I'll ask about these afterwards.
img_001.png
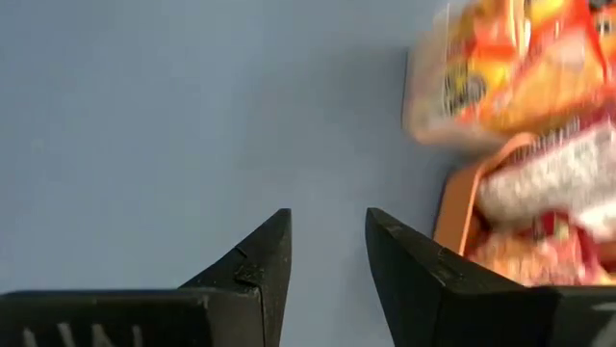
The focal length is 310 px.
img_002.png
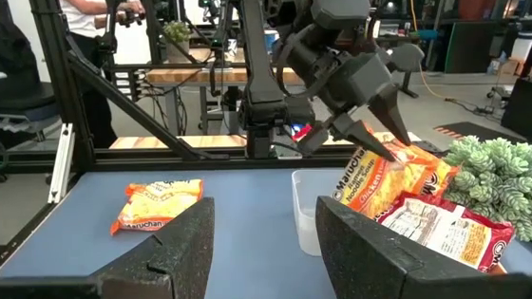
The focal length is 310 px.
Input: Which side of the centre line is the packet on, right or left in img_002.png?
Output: Right.
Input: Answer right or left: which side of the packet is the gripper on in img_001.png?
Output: Left.
